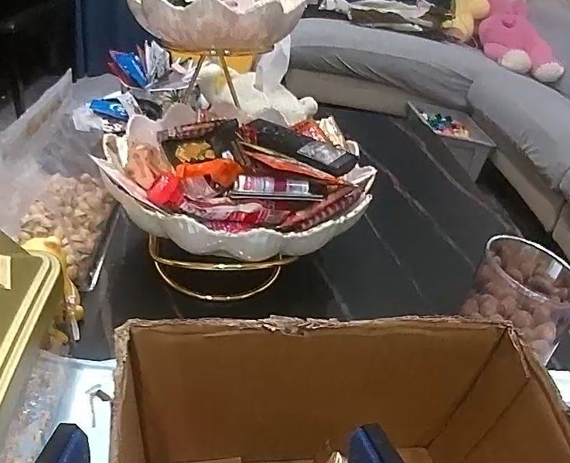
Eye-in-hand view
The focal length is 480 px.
camera to the surface at 57,76 distance pls
A. 43.5in
B. 90.5in
Answer:
B
Is the surface at 260,141 in excess of 50in from the lens?
A. Yes
B. No
Answer:
B
Depth-wise, the surface at 294,270 or the surface at 527,294: which comes first?
A. the surface at 527,294
B. the surface at 294,270
Answer:
A
Not the pixel distance, the real one: how far is the surface at 294,270 from the surface at 57,76?
A. 188.2in
B. 92.1in
Answer:
B
Camera-to-surface at 211,406 range?
A. 10.5in
B. 26.8in
C. 16.8in
D. 43.0in
Answer:
A
